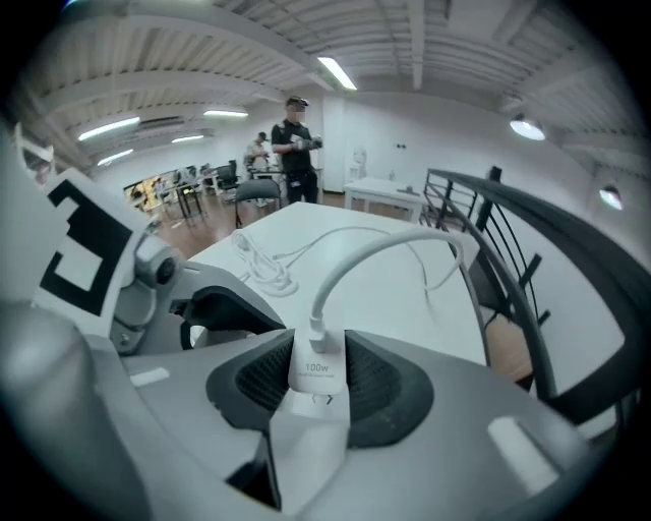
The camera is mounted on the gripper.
depth to pixel <295, 211>:
56.2 cm.
pixel <294, 264> z distance from camera:
30.8 cm.
distance camera to pixel <199, 230>:
241.9 cm.
